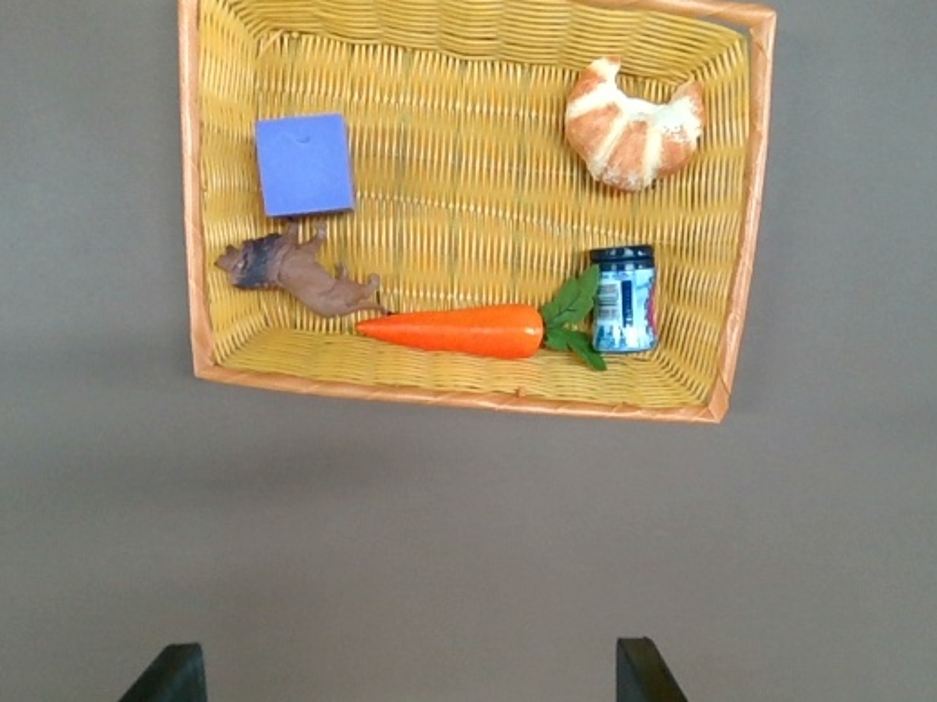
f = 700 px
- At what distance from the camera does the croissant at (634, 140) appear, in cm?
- 48.9 cm
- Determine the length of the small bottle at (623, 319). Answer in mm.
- 77 mm
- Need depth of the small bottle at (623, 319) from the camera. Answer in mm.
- 518 mm
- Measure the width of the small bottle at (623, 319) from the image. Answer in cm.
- 4.2 cm
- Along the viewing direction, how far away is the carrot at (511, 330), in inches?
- 20.7 in
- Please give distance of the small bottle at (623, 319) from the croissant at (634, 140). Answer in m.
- 0.126 m
